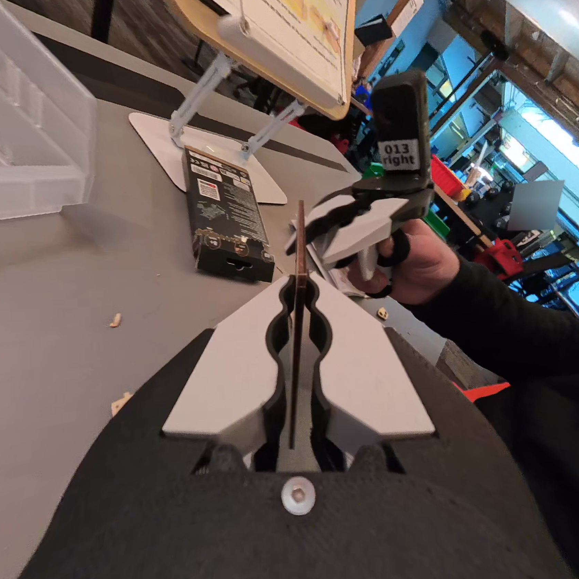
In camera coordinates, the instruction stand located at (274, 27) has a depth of 32.7 centimetres.
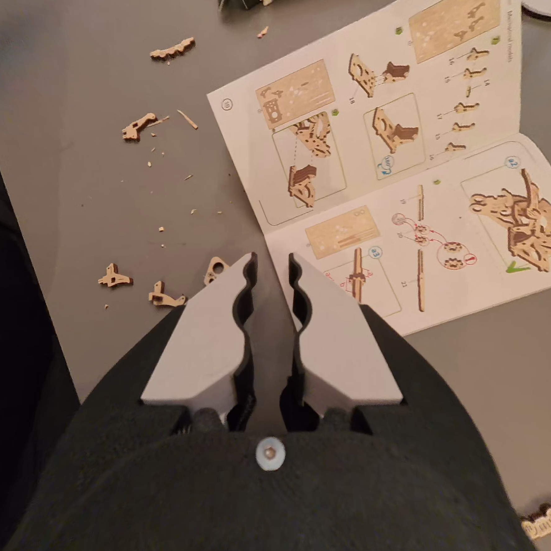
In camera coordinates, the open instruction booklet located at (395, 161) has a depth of 15.5 centimetres.
